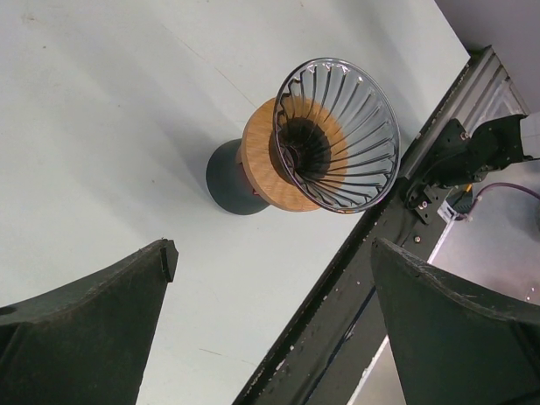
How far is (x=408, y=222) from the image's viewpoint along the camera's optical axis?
1.738ft

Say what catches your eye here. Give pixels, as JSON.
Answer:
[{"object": "orange ring", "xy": [261, 166]}]

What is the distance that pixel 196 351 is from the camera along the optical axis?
14.78 inches

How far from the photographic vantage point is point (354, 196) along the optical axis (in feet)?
0.818

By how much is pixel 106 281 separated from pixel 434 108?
0.625 m

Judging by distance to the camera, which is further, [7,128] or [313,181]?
[7,128]

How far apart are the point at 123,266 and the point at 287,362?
1.195 feet

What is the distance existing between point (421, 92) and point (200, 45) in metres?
0.381

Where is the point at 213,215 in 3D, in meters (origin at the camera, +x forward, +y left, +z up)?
(0.397, 0.066, -0.015)

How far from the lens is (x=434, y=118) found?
59.4cm

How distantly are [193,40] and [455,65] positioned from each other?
1.619ft

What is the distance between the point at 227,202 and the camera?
38.9 cm

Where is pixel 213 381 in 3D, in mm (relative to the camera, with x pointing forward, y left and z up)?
(381, 63, -202)

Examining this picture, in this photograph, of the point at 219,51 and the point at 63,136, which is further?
the point at 219,51

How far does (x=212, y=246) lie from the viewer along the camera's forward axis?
0.394 metres

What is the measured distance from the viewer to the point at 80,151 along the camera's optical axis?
13.50 inches

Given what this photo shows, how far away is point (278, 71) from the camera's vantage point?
45.4cm

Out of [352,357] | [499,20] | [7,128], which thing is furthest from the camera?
[499,20]
